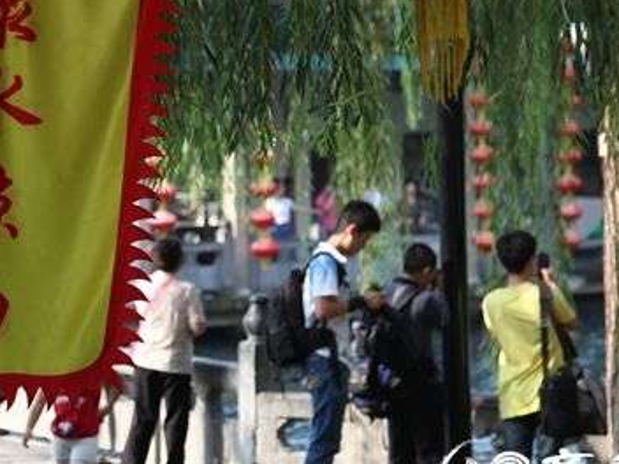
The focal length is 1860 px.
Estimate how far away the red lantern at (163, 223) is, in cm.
1821.1
